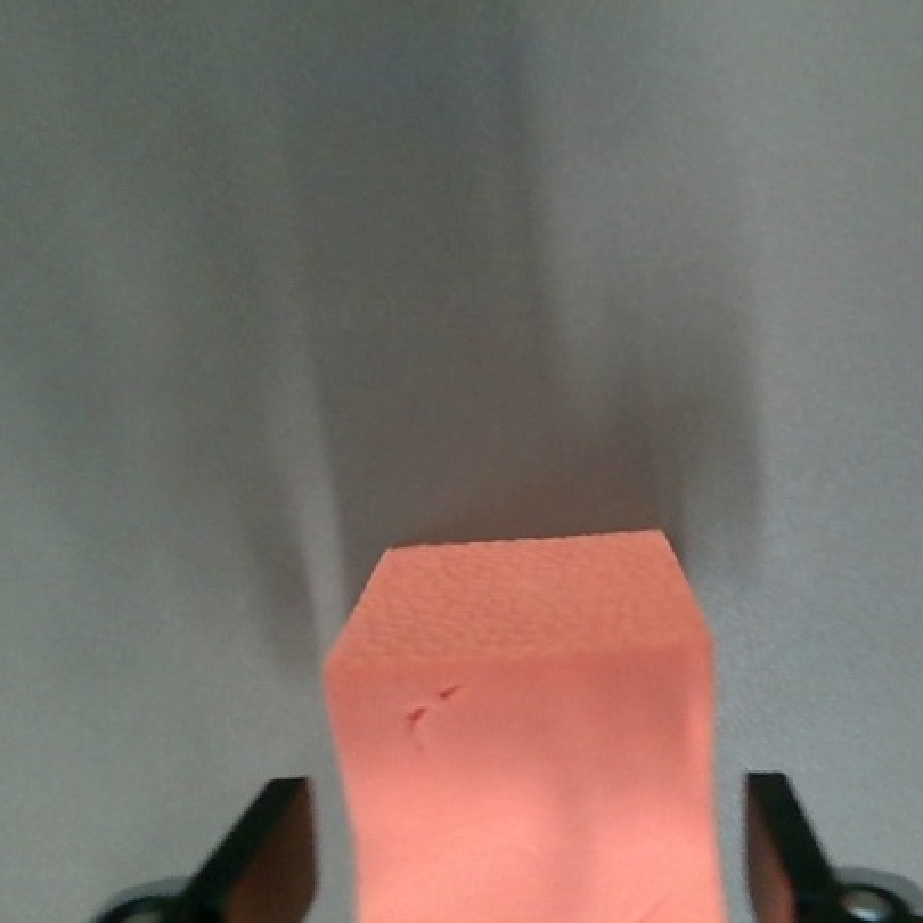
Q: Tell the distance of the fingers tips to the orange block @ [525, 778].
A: 32 millimeters
